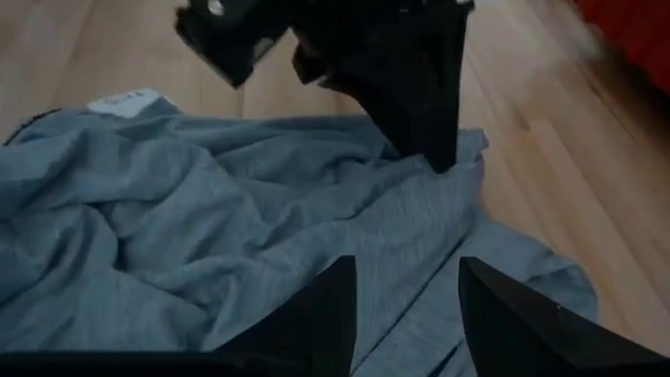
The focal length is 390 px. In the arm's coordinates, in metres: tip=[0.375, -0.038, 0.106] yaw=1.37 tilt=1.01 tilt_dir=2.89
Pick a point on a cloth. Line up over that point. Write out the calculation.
Cloth: pixel (405, 270)
Going straight down, the gripper lands at: (379, 359)
Error right in the image ~ 0.014 m
Error up in the image ~ 0.044 m
Image right, in the arm's axes = (cos(yaw), sin(yaw)) = (cos(1.37), sin(1.37)) = (0.199, 0.980)
Image up, in the arm's axes = (-sin(yaw), cos(yaw)) = (-0.980, 0.199)
Move = error right * image right + error up * image up = 0.014 * (0.199, 0.980) + 0.044 * (-0.980, 0.199) = (-0.040, 0.022) m
Goal = tip + move = (0.375, -0.038) + (-0.040, 0.022) = (0.335, -0.016) m
Length of the move = sqrt((-0.040)**2 + 0.022**2) = 0.046 m
Lined up to begin with (within 0.02 m)? 0.046 >= 0.02, so no
